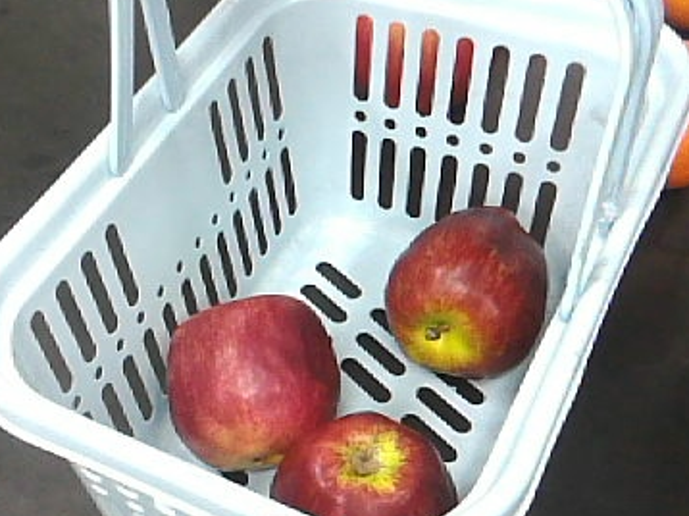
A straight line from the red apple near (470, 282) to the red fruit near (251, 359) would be 10.2 cm long.
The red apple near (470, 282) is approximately 7.0 cm in width.
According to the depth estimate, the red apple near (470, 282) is 41.0 cm from the camera.
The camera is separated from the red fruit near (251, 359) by 39.3 cm.
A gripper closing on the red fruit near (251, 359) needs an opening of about 7.4 cm.
